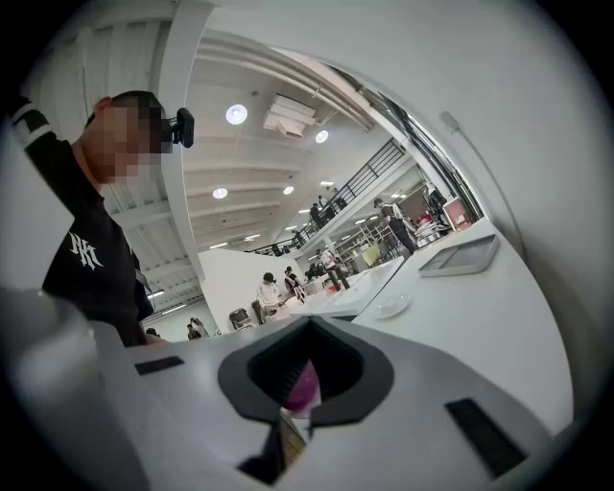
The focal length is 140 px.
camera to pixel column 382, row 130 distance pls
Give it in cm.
around 424.9 cm
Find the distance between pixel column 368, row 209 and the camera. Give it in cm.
around 554.3 cm
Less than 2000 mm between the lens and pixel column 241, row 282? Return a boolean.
false
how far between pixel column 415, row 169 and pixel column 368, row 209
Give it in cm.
around 236.9 cm
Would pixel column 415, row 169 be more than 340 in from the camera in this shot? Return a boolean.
false
